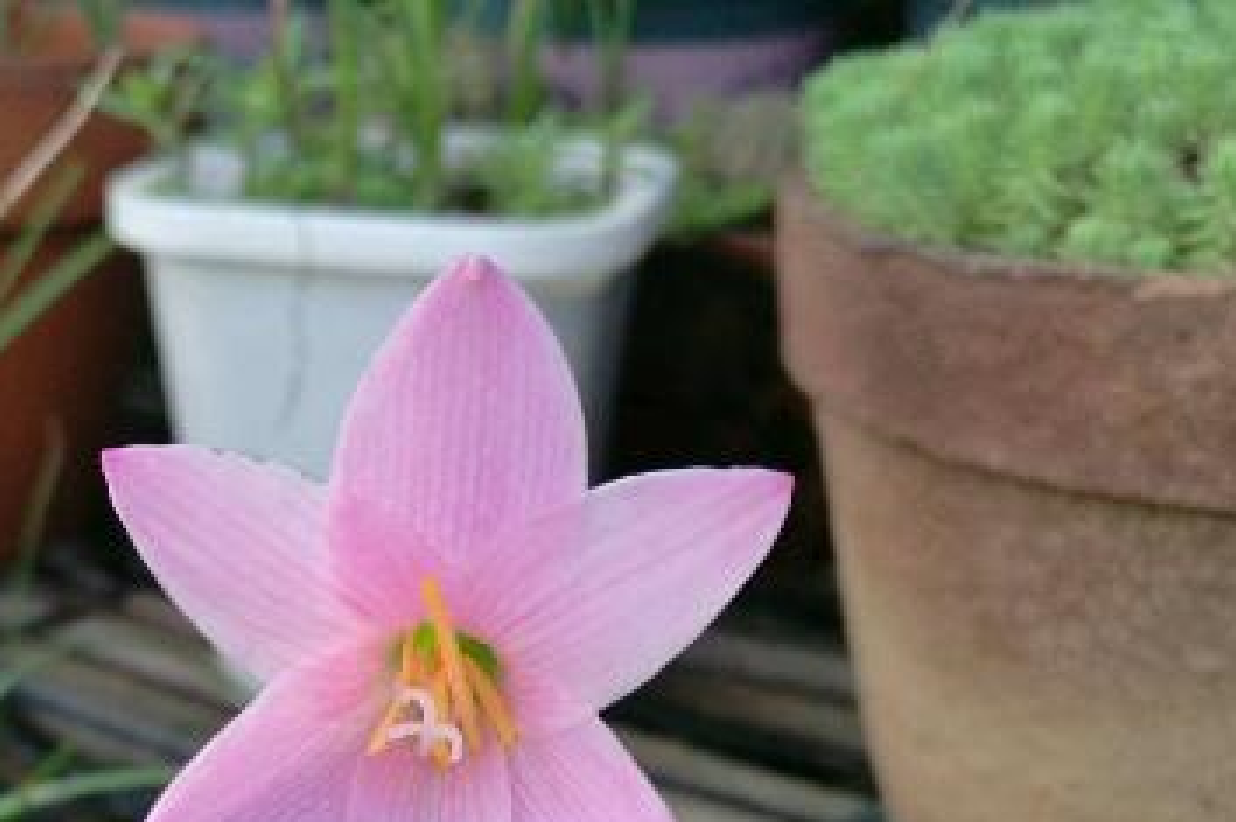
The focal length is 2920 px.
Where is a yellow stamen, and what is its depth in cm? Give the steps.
Pixel: (449, 655)
Edge pixels: (428, 578), (474, 739)
Size in the image = √((474 − 428)² + (739 − 578)²) = 167 px
Actual size ≈ 1.5 cm
Distance = focal length × actual size ÷ size in the image = 2920 × 1.5 ÷ 167 = 26.2 cm
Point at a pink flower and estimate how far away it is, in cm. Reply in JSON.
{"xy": [435, 659], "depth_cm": 27.4}
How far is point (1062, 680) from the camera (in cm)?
38.1
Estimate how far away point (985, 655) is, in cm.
39.0
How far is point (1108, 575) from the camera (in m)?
0.368
